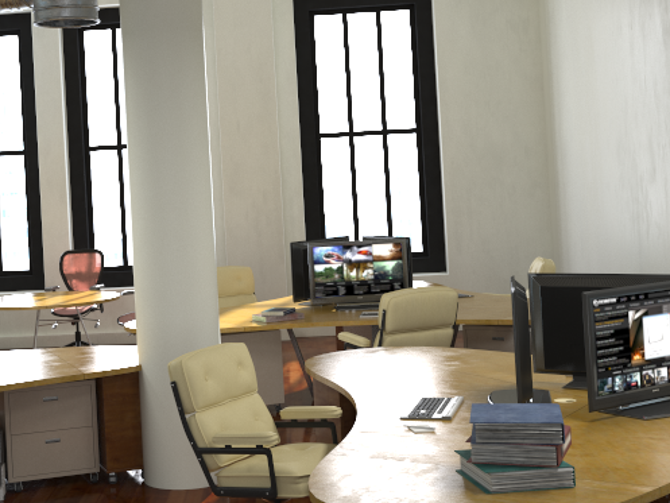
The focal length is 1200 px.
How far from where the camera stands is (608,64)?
437 inches

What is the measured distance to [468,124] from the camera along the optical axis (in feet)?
45.4

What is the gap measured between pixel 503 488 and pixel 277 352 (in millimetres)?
5356

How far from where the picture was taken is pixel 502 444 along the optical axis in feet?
14.1

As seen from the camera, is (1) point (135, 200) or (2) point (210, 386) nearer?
(2) point (210, 386)

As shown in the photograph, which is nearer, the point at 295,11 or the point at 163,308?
the point at 163,308

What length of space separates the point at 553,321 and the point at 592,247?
6130mm

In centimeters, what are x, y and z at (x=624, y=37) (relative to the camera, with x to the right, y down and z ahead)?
(245, -184, 1054)

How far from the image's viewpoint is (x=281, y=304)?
10.5 meters

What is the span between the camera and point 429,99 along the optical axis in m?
14.0

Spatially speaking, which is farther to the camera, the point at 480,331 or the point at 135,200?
the point at 480,331

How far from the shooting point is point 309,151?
1396cm

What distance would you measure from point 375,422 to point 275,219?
8255mm

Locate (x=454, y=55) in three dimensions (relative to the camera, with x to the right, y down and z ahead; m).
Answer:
(1.34, -2.23, 13.77)

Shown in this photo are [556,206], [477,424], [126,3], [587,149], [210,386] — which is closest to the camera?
[477,424]

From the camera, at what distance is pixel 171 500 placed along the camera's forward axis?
7.01 metres

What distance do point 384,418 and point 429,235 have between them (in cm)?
866

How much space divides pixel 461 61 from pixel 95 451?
7.78 m

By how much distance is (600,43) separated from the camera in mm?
11321

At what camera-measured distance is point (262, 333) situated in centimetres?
943

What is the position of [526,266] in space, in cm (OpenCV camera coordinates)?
(212, 15, 1396)

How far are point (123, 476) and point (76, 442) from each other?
0.42m

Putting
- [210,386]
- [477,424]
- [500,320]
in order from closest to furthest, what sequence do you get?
1. [477,424]
2. [210,386]
3. [500,320]
